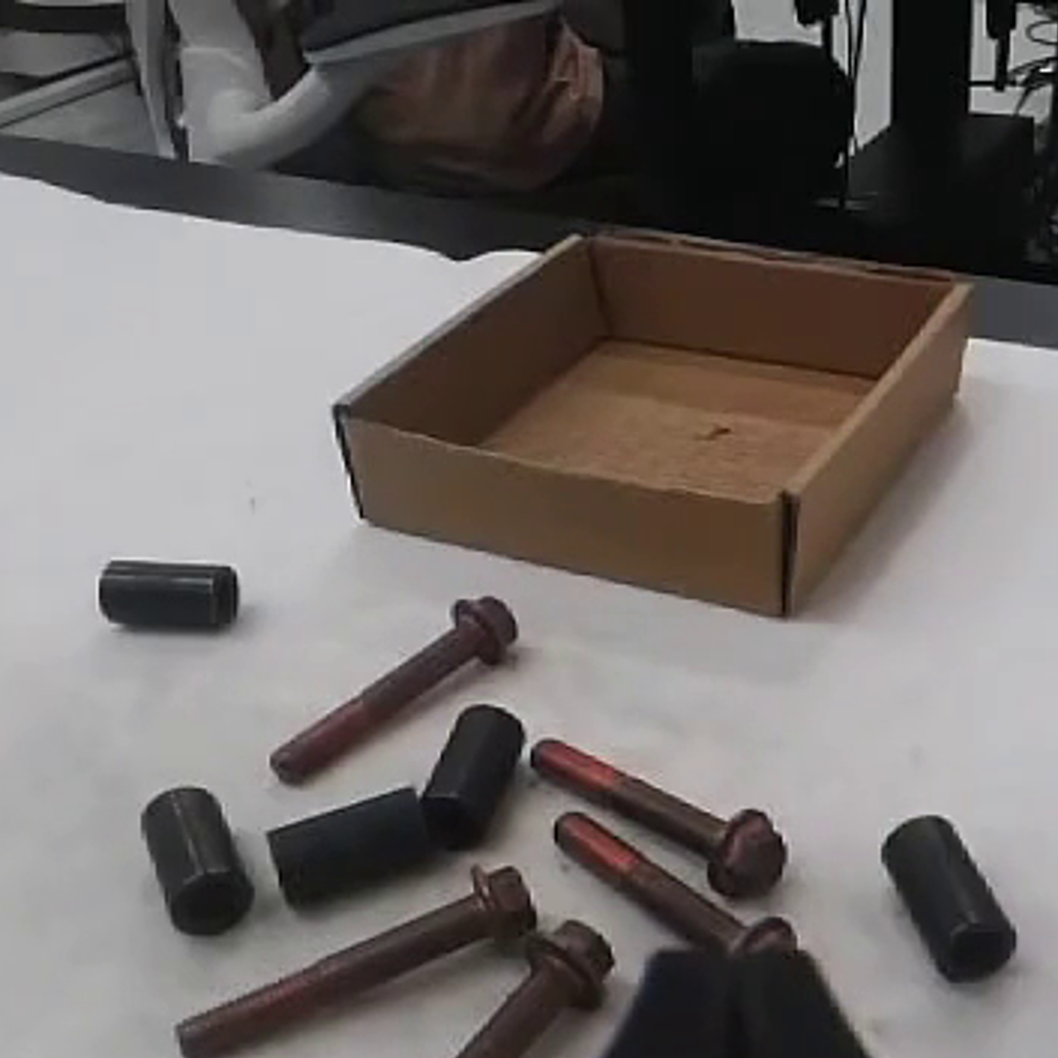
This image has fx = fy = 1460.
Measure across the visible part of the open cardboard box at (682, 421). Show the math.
True size ≈ 17.3 cm
Edge pixels: (368, 378), (914, 454)
Apparent size = √((914 − 368)² + (454 − 378)²) = 551 px
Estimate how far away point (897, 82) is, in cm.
201.0
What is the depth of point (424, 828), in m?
0.334
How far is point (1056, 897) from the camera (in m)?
0.324
